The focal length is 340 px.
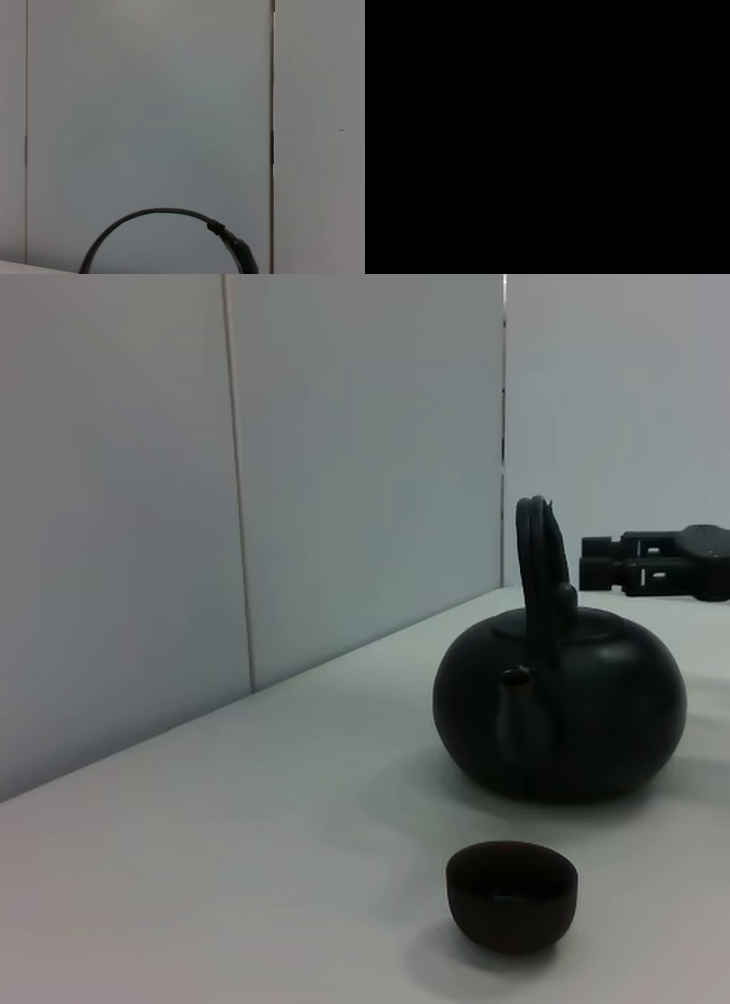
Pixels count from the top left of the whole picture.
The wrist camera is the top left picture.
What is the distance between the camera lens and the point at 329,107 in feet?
1.278

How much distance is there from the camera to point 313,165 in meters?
0.396

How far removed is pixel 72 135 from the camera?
52.1cm

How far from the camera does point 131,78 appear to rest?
482 mm

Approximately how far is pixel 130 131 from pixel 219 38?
0.571ft

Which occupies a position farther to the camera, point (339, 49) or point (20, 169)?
point (20, 169)

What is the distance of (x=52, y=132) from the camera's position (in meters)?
0.534

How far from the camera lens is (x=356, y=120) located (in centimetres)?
38.0

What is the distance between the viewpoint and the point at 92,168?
50.7 cm

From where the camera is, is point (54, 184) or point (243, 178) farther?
point (54, 184)

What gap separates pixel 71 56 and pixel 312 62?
13.39 inches

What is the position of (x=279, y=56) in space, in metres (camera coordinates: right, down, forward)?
(0.109, -0.096, 0.409)

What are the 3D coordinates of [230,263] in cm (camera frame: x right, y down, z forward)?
(5.5, 15.7, 43.4)

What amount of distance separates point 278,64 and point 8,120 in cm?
42.7

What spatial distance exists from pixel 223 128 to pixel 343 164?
0.142 meters

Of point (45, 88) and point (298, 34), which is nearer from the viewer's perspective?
point (298, 34)

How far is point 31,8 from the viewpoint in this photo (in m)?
0.544
